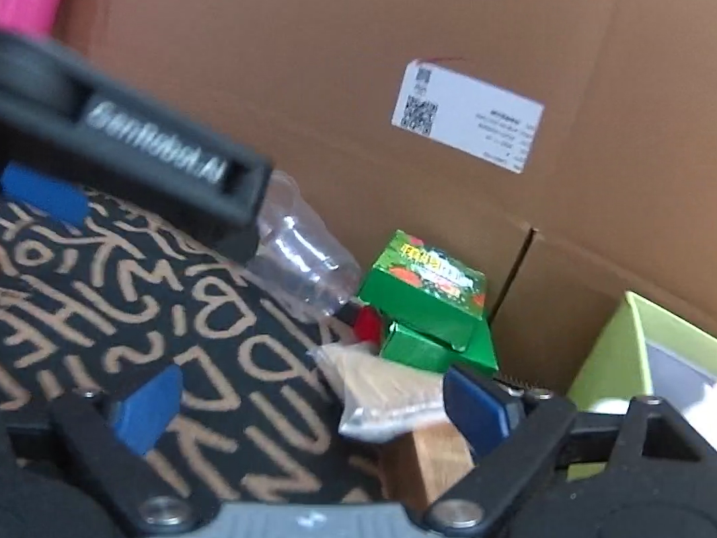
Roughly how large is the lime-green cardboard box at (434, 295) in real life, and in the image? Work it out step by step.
True span ≈ 6.1 cm
Endpoints: (374, 262), (483, 322)
Span in pixels = √((483 - 374)² + (322 - 262)²) = 124 px
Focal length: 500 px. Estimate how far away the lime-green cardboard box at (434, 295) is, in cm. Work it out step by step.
Distance = focal length · true span / span in pixels = 500 · 6.1 / 124 = 24.6 cm
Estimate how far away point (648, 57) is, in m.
0.20
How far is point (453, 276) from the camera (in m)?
0.26
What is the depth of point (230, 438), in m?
0.20
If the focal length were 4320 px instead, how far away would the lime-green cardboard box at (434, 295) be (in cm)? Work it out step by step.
Distance = focal length · true span / span in pixels = 4320 · 6.1 / 124 = 212.5 cm
